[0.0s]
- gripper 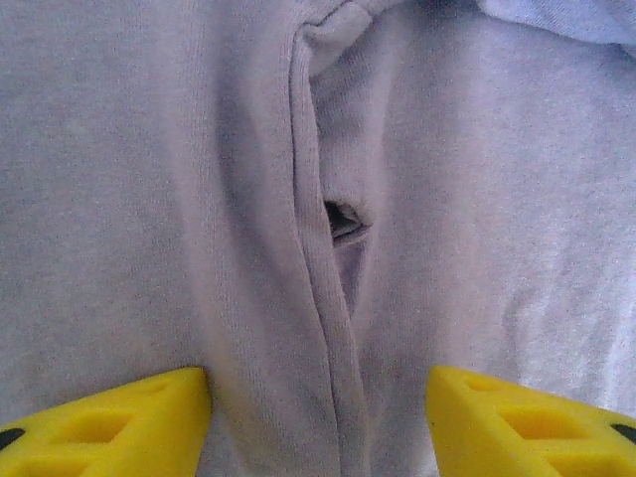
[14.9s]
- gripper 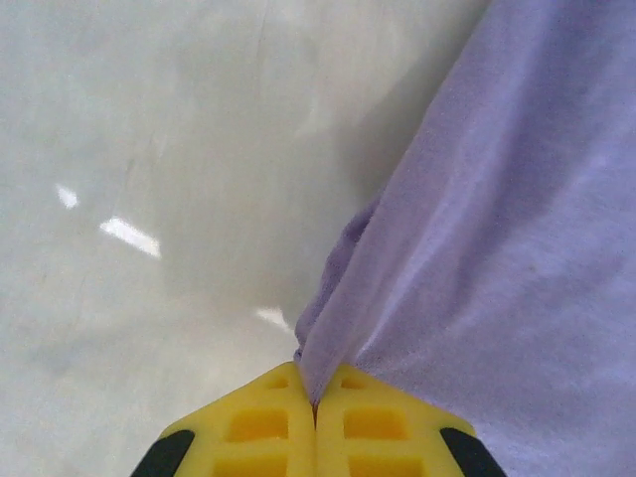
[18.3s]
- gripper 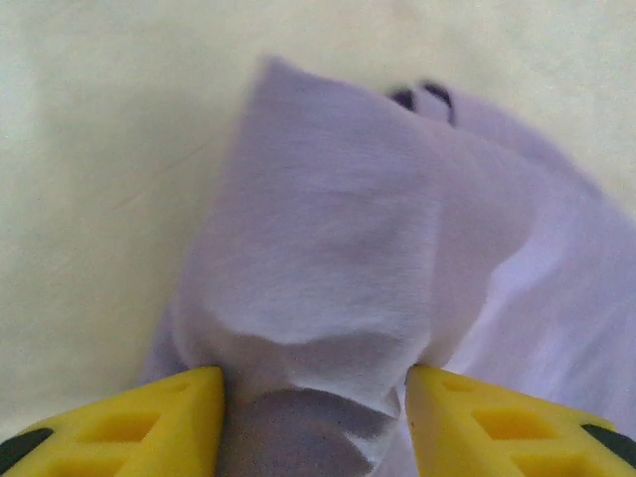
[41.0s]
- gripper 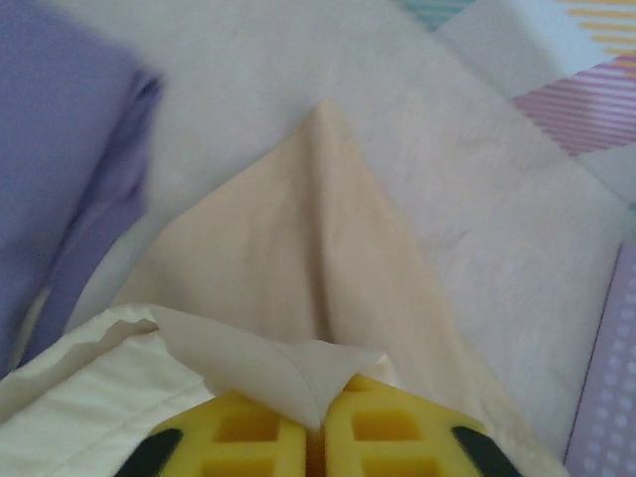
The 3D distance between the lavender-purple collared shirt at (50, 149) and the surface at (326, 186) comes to 14.5 centimeters.
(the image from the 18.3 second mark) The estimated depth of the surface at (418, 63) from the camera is 10.9 centimeters.
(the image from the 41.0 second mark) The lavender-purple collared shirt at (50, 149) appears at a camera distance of 17.7 centimeters.
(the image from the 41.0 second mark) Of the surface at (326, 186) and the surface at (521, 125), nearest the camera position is the surface at (326, 186).
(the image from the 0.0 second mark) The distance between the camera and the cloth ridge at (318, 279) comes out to 9.4 centimeters.
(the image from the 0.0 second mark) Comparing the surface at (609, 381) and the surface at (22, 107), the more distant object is the surface at (609, 381).
